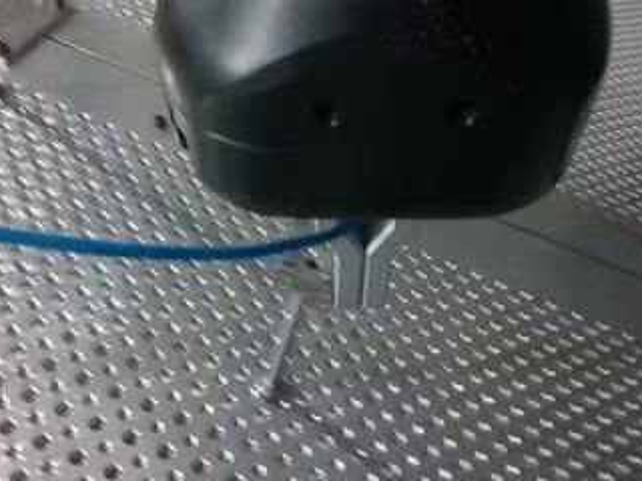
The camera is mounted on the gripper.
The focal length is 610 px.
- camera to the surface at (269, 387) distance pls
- approx. 35.8 centimetres
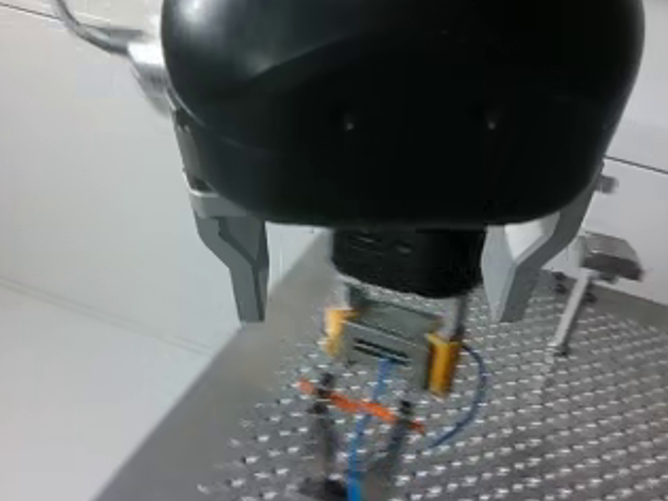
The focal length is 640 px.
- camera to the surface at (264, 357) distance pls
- approx. 48.5 centimetres
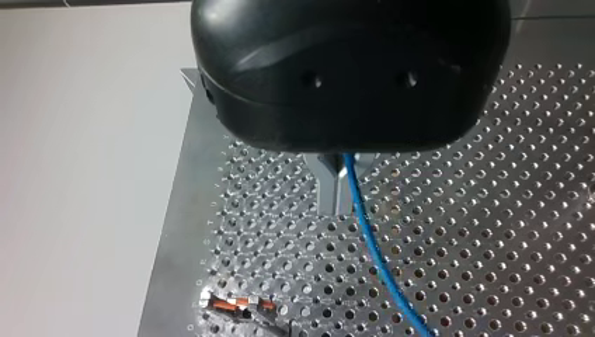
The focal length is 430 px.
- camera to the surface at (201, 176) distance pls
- approx. 45.5 centimetres
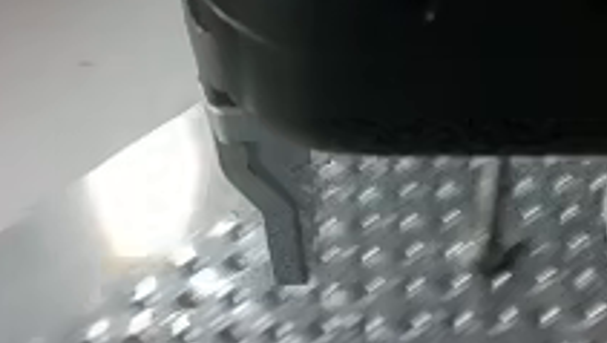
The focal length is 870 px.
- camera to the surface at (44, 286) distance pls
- approx. 29.5 centimetres
